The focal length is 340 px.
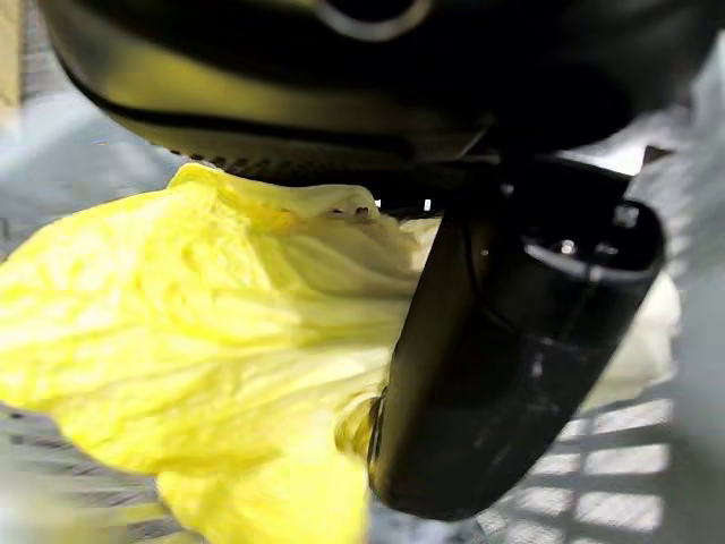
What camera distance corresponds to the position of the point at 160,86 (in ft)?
0.141

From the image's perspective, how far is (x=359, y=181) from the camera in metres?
0.072

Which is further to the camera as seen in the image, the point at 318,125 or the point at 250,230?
the point at 250,230

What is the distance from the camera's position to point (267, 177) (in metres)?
0.071

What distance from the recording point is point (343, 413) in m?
0.089

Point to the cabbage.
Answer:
[216,341]

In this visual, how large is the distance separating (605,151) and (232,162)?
62 millimetres

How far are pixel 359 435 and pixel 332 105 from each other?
3.07 inches

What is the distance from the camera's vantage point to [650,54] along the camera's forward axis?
0.115ft

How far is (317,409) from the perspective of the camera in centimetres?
8.8

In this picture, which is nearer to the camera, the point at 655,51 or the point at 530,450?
the point at 655,51

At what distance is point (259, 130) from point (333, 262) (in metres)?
0.041

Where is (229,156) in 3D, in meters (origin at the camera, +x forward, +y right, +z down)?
(0.061, -0.027, -0.023)

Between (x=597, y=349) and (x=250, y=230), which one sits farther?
(x=250, y=230)

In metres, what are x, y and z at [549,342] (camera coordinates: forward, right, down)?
(0.040, 0.020, 0.007)

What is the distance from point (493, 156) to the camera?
0.053 meters

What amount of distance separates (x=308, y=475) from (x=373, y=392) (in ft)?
0.087

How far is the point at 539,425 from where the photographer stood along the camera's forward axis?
0.051 meters
